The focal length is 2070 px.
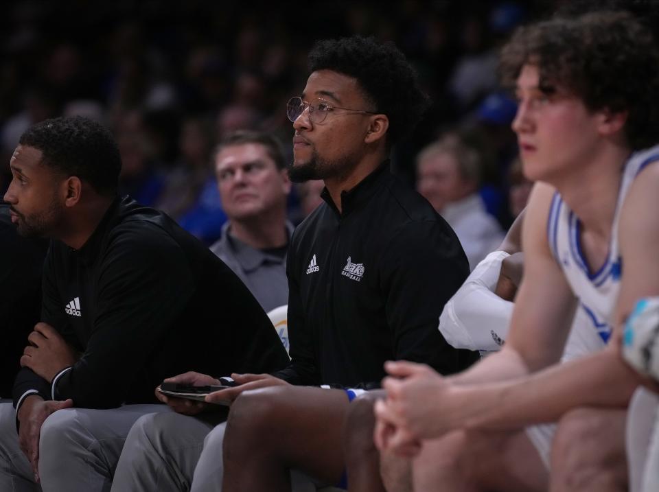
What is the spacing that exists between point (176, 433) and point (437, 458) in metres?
2.12

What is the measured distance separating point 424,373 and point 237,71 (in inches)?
493

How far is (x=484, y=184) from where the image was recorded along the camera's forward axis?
11852 mm

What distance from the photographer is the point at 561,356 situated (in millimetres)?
4484

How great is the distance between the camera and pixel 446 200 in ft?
36.9

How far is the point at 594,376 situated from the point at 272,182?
19.2ft

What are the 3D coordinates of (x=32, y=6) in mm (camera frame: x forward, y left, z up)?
(19656, 2819, 2275)

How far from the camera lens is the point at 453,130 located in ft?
40.8

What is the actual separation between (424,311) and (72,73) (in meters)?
12.6

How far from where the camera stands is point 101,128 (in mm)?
7203

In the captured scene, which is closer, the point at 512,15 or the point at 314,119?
the point at 314,119

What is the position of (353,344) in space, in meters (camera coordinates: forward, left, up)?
(6.17, -0.07, -0.29)

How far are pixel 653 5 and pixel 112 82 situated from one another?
41.8ft

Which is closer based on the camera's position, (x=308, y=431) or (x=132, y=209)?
(x=308, y=431)

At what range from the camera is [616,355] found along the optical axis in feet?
12.4

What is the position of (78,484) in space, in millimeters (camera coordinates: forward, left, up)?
(6090, 738, -703)

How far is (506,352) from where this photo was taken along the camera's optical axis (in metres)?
4.40

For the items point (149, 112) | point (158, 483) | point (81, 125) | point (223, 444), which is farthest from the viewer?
point (149, 112)

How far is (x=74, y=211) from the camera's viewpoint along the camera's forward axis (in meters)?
6.94

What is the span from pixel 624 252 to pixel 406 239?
2134 millimetres

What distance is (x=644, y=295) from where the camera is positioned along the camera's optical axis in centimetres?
376

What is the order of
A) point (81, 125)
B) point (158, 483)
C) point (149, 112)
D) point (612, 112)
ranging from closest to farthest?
point (612, 112)
point (158, 483)
point (81, 125)
point (149, 112)

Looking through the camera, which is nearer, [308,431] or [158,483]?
[308,431]
